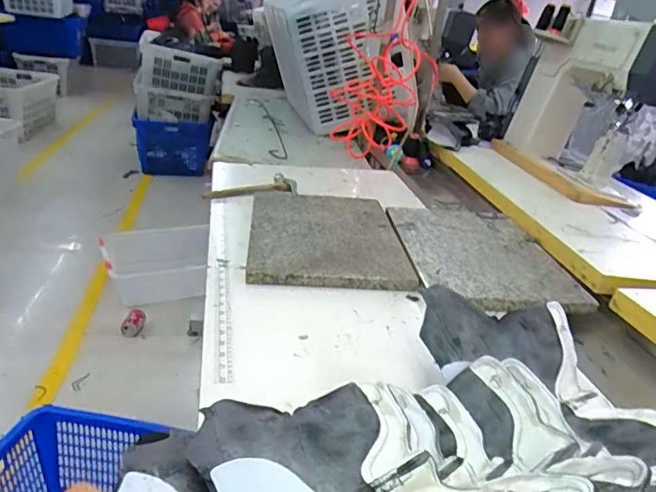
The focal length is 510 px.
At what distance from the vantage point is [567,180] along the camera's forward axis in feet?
4.513

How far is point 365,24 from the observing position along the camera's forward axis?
1721 millimetres

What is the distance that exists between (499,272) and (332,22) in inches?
45.01

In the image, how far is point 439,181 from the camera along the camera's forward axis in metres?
1.545

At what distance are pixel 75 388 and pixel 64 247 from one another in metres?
1.105

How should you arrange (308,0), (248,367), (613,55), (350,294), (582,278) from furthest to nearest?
1. (308,0)
2. (613,55)
3. (582,278)
4. (350,294)
5. (248,367)

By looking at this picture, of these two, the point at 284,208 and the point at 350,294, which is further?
the point at 284,208

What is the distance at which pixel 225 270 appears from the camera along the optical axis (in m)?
0.887

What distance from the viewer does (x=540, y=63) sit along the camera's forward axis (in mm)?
1619

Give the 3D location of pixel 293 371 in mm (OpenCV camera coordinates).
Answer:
(-46, 163, 666)

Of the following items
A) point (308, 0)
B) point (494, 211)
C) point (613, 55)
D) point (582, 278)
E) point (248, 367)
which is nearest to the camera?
point (248, 367)

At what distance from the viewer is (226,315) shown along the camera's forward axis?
2.484 feet

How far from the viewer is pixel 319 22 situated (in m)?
1.724

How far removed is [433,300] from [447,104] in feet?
6.481

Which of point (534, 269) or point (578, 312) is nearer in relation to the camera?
point (578, 312)

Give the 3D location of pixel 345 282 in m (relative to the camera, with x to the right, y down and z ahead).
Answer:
(0.030, 0.061, 0.858)

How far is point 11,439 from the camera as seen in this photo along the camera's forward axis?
1085mm

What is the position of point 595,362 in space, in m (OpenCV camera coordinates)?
(0.408, 0.178, 0.780)

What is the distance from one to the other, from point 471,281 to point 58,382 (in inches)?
50.19

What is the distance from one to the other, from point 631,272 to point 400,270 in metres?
0.423

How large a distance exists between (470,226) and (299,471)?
77.7 cm

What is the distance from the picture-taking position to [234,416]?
50.6 centimetres
